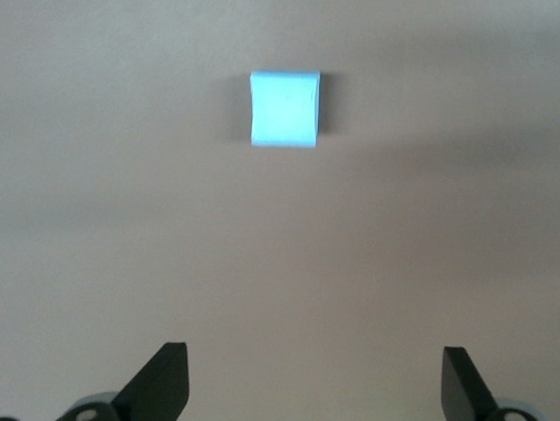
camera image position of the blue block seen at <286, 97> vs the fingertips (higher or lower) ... higher
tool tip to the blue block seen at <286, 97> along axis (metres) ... 0.238
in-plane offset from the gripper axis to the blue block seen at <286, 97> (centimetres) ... 4.1 left / 14.1 up
